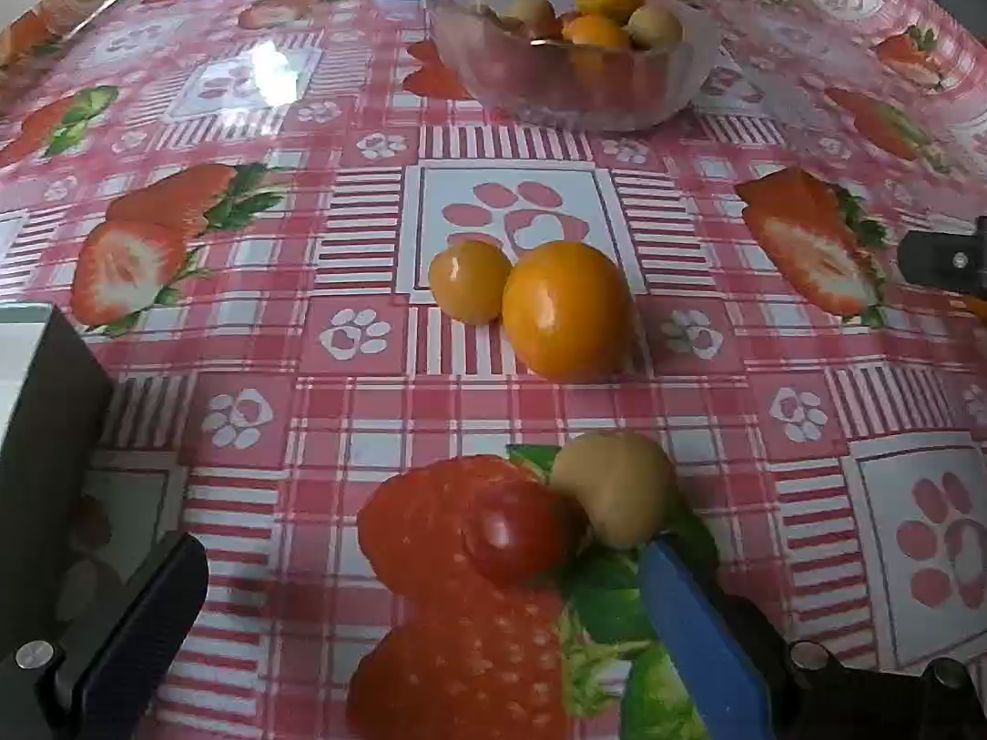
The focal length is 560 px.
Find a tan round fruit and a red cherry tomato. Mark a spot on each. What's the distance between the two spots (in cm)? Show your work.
Tan round fruit: pixel (615, 473), depth ≈ 10.6 cm
Red cherry tomato: pixel (519, 527), depth ≈ 10.3 cm
Gap in the image plane ≈ 2.2 cm
Depth gap = 10.6 - 10.3 = 0.3 cm
Distance = sqrt(gap in the image plane^2 + depth gap^2) = sqrt(2.2^2 + 0.3^2) = 2.2 cm
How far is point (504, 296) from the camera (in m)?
0.13
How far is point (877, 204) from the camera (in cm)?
18.4
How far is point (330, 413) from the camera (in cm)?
14.2
